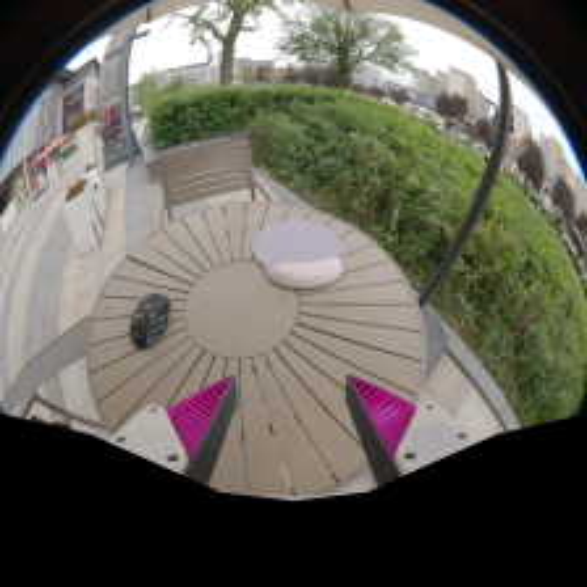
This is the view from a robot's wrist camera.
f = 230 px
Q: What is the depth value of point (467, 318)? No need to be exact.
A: The depth is 108 cm.
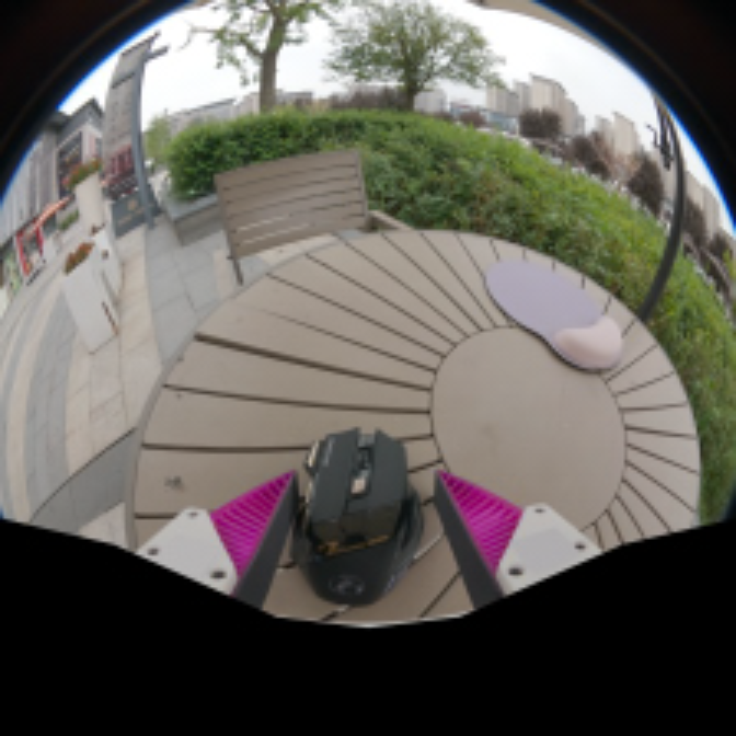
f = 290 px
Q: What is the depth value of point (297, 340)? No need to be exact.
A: The depth is 30 cm.
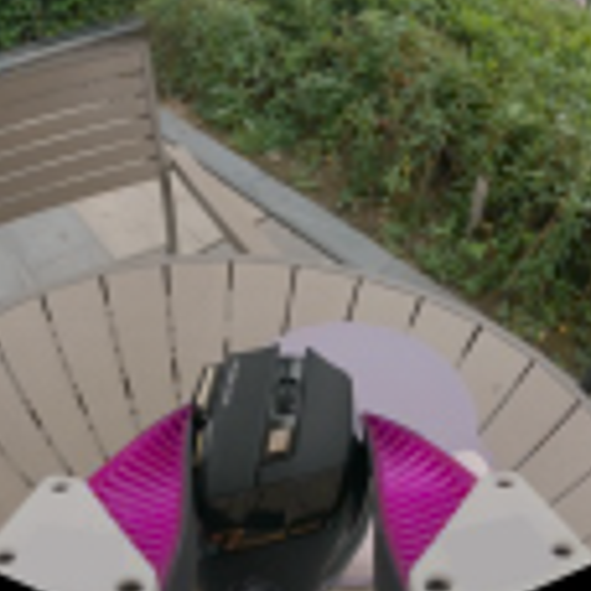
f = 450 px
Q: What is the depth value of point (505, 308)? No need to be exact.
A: The depth is 150 cm.
